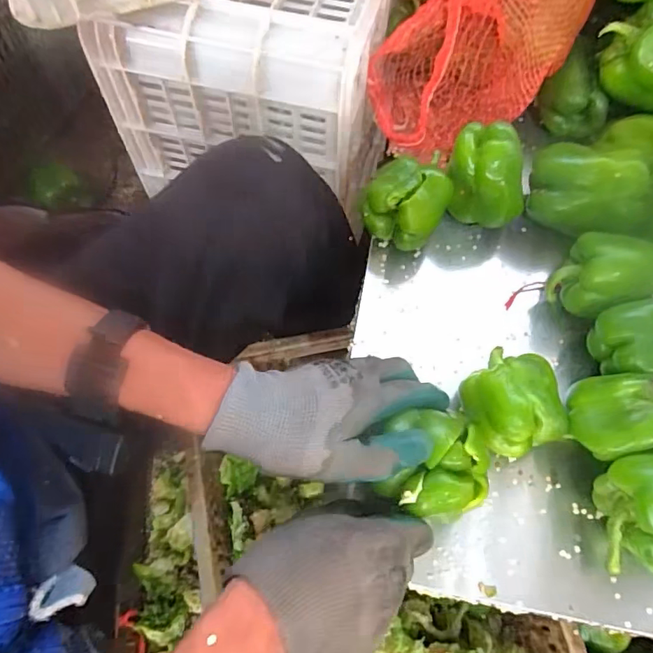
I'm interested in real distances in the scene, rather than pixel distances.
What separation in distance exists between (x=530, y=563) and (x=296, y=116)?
47.6 centimetres

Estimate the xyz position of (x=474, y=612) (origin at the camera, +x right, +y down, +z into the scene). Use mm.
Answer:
(182, 352, 628)

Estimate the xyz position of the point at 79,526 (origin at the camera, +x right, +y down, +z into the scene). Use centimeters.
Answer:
(-18.4, 14.9, 38.0)

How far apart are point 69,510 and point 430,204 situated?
1.326 feet

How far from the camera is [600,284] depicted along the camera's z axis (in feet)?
1.529

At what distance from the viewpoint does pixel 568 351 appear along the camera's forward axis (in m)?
0.498

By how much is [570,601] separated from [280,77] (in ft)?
1.738

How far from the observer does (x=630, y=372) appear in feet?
1.416

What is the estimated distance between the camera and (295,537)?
33.4 cm

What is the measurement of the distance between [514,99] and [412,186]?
0.154m

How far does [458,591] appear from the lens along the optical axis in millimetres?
399

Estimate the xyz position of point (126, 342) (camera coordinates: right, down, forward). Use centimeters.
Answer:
(-13.5, 1.1, 34.5)

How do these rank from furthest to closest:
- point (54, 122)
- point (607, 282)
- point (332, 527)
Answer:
1. point (54, 122)
2. point (607, 282)
3. point (332, 527)

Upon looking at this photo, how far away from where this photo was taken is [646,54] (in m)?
0.506

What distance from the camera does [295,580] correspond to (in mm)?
317

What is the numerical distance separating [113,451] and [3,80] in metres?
0.906

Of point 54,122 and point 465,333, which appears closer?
point 465,333

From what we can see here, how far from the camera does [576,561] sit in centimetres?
41.1

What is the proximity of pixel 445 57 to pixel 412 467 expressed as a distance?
43.2 centimetres

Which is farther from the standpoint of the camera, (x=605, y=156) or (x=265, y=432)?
(x=605, y=156)

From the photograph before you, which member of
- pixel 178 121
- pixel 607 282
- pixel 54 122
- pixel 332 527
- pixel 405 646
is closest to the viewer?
pixel 332 527

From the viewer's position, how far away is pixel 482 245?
0.548m
